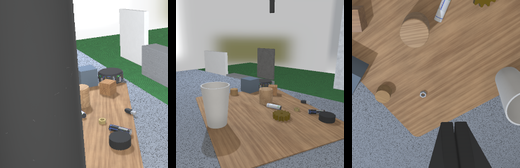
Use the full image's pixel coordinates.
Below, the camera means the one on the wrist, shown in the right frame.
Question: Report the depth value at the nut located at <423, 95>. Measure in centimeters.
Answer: 47.1

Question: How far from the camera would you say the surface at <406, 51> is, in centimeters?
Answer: 42.1

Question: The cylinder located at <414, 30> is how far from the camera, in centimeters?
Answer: 34.8

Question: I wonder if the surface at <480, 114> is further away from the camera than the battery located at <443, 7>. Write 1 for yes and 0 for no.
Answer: 1

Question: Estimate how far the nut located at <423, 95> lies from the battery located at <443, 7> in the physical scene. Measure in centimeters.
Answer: 19.2

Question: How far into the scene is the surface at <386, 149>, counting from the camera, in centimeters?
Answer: 55.8

